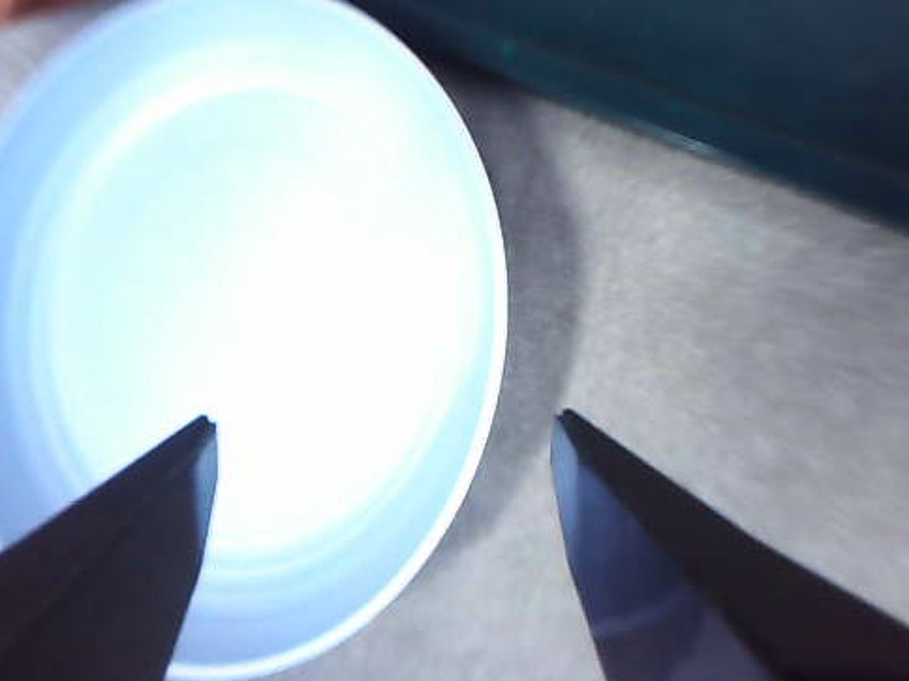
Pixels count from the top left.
hmm, the plate located at (228,216)... left of my hand or right? Tell me briefly. Answer: Pretty sure it's left.
Forward distance along the gripper's axis, fingertips to the plate located at (228,216)? (in cm) Tell me briefly. Answer: 15.5 cm from the fingertips.
